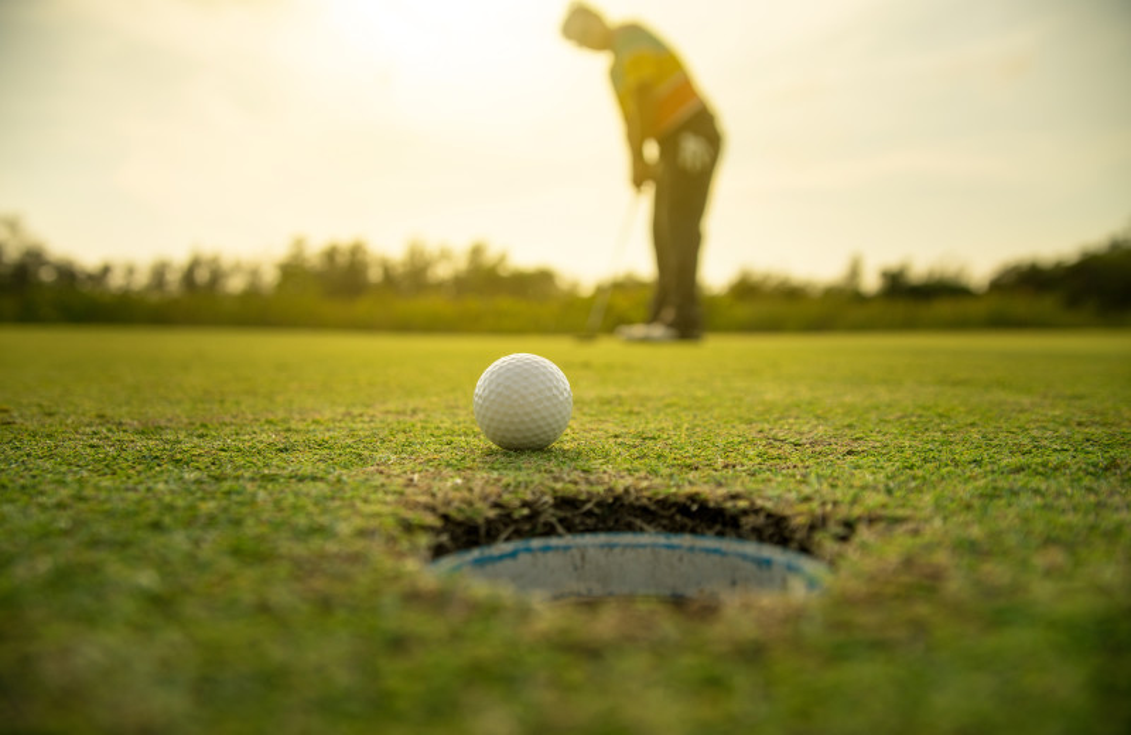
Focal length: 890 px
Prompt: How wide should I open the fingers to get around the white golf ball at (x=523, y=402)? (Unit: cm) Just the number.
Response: 3.7

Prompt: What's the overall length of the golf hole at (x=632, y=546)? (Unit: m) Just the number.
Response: 0.125

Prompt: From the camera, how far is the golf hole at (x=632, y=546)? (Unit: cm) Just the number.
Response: 27.1

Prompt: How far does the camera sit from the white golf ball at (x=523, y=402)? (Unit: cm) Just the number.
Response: 33.3

